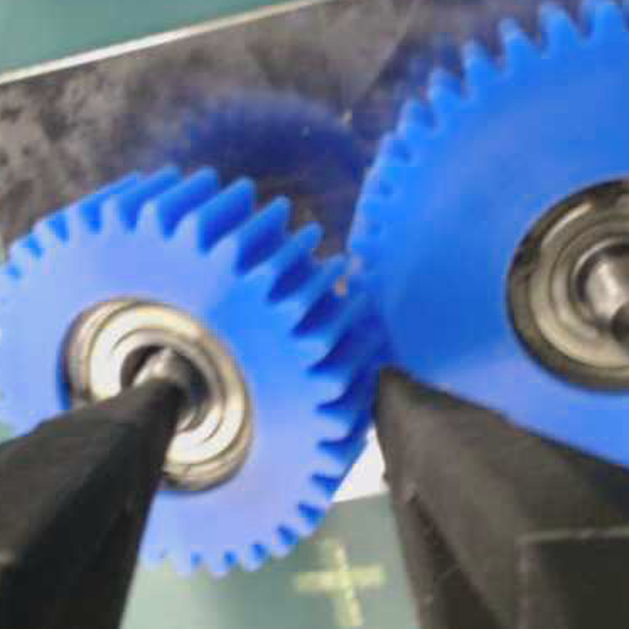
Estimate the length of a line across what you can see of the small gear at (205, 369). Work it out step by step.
Actual span ≈ 6.0 cm
Opposite edges: (48, 217), (333, 492)
Span in pixels = √((333 - 48)² + (492 - 217)²) = 396 px
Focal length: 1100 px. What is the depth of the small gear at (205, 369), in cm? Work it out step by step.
Depth = focal length × actual span / span in pixels = 1100 × 6.0 / 396 = 16.7 cm
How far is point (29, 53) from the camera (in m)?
0.219
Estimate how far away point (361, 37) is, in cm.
19.3
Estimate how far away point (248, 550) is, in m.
0.174
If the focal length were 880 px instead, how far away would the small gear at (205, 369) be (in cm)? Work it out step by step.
Depth = focal length × actual span / span in pixels = 880 × 6.0 / 396 = 13.3 cm
